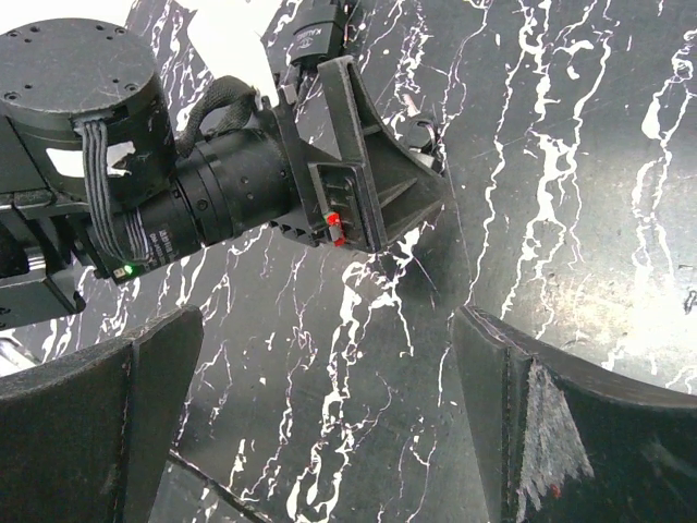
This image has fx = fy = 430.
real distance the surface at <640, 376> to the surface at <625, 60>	20.4 cm.
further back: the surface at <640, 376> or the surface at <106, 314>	The surface at <106, 314>.
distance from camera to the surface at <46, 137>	15.5 cm.
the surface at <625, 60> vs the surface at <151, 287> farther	The surface at <151, 287>.
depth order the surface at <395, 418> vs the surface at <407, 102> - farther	The surface at <407, 102>.
